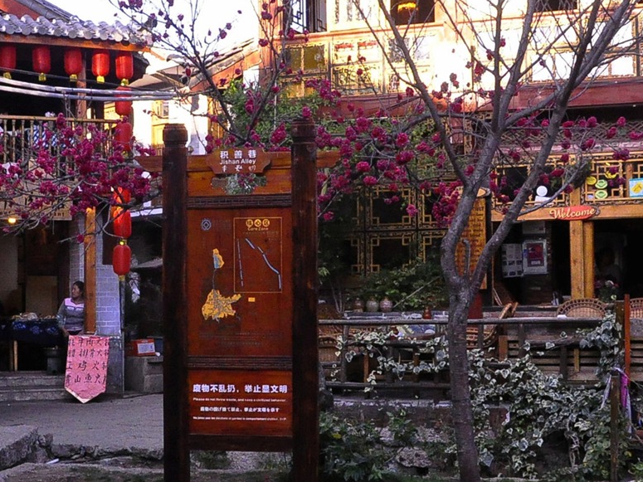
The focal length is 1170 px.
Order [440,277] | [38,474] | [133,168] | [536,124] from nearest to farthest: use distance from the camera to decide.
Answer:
[38,474] → [133,168] → [536,124] → [440,277]

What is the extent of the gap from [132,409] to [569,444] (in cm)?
789

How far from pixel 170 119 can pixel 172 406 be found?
2000cm

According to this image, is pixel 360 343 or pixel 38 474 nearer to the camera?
pixel 38 474

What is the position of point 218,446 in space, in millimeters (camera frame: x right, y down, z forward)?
(-651, 1299, 7377)

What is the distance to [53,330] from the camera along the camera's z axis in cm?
1853

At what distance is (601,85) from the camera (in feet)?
48.3

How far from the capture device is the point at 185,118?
27.4 meters

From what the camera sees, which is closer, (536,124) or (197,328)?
(197,328)

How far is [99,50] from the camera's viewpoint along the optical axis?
58.2 ft

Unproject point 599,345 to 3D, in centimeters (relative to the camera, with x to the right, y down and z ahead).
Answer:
(231, 87, 1011)

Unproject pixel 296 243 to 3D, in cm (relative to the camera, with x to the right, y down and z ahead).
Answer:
(-16, 2, 732)

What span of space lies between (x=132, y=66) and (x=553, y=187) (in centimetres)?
690

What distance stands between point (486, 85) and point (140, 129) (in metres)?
14.5

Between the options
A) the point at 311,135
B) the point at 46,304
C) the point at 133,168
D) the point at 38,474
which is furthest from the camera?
the point at 46,304

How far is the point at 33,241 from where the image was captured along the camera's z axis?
21094 millimetres

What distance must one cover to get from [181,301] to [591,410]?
12.0ft

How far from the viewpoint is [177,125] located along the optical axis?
24.1 feet

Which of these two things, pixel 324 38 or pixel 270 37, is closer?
pixel 270 37

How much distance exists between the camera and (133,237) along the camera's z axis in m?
23.2

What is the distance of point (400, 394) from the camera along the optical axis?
11574 mm

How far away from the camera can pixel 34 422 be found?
1446 centimetres

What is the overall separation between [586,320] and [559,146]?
338cm
